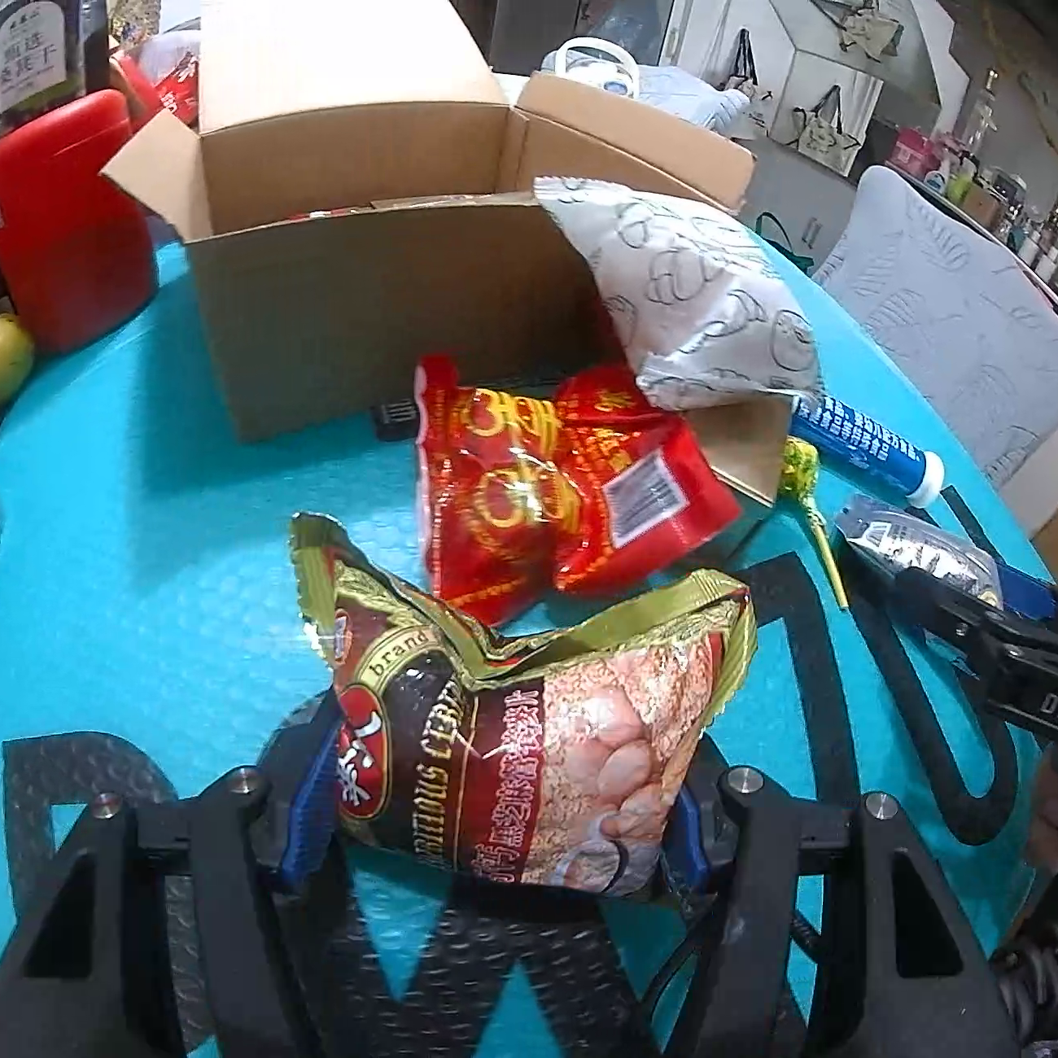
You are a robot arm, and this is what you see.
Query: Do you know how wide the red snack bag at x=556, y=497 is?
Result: about 8 centimetres
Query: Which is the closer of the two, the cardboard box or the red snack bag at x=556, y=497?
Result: the red snack bag
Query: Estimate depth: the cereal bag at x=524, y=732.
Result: about 7 centimetres
